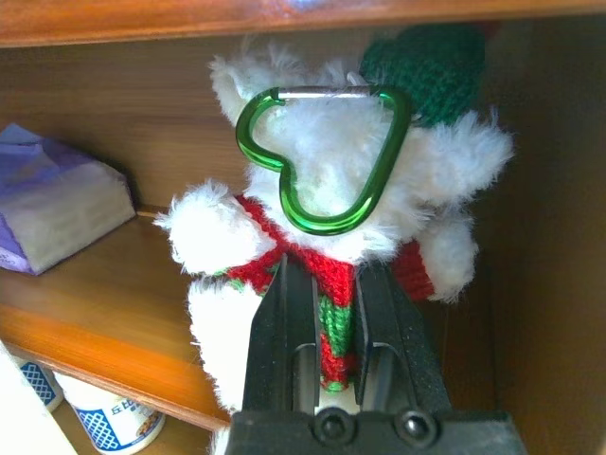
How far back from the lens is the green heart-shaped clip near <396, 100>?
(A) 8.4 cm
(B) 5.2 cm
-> A
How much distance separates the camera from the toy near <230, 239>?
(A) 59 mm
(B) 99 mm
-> B
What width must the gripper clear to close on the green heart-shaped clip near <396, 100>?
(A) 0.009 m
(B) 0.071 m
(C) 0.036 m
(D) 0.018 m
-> C
